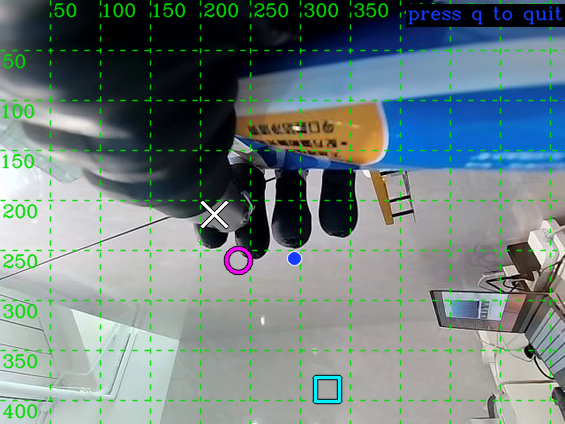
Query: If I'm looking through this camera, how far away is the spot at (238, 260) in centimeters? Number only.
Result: 77.0
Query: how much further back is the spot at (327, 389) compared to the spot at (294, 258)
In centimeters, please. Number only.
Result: 30.5
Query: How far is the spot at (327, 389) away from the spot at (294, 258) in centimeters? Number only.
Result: 63.8
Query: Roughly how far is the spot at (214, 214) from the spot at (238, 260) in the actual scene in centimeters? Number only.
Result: 68.9
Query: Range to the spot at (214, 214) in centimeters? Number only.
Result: 9.3
